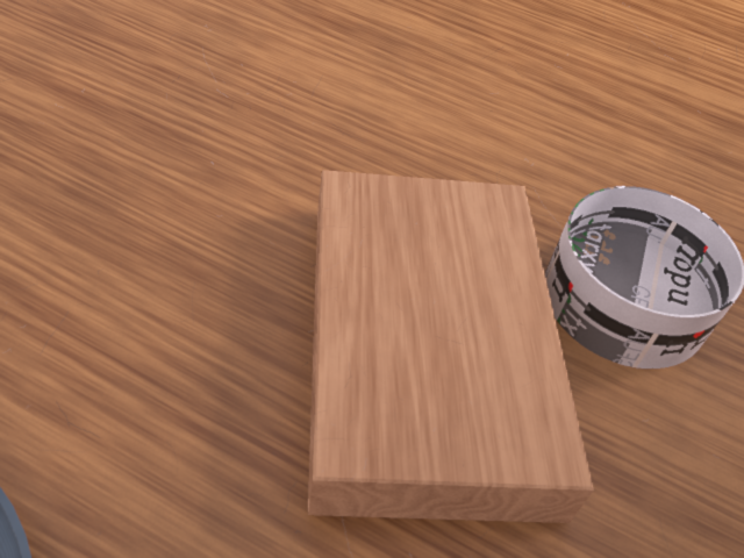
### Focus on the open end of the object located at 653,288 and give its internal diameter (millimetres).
About 67 mm.

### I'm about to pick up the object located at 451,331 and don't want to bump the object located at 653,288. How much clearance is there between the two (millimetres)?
About 9 mm.

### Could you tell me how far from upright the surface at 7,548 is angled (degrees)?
About 56 degrees.

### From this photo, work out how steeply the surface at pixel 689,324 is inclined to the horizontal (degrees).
About 90 degrees.

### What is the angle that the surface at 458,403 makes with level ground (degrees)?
About 0 degrees.

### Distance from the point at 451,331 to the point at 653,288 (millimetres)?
About 102 mm.

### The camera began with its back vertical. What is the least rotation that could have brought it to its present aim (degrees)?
About 48 degrees.

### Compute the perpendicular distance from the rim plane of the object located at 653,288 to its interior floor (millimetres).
About 24 mm.

